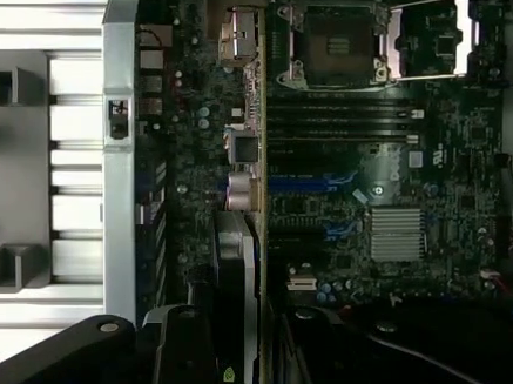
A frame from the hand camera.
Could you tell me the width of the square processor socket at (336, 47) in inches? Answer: About 2.5 in
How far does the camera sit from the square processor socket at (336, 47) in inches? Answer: About 15.2 in
